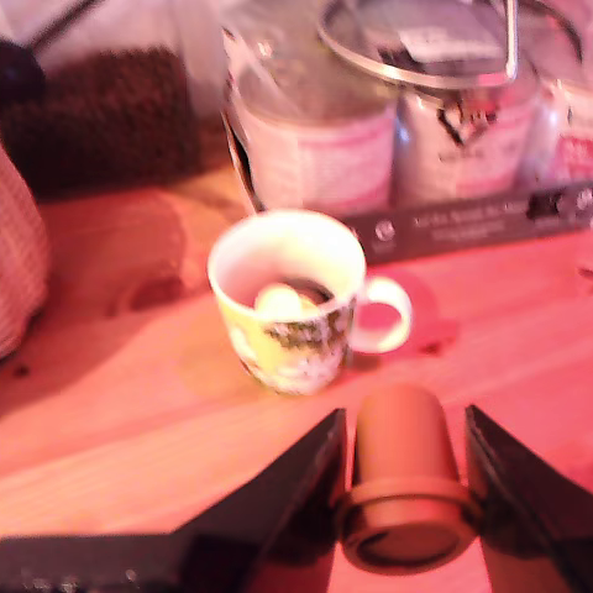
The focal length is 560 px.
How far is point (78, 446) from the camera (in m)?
0.304
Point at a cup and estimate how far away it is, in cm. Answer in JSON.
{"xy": [293, 351], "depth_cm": 29.3}
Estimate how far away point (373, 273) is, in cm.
40.9
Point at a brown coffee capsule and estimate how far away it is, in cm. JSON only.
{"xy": [408, 515], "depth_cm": 9.4}
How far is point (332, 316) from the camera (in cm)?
28.3
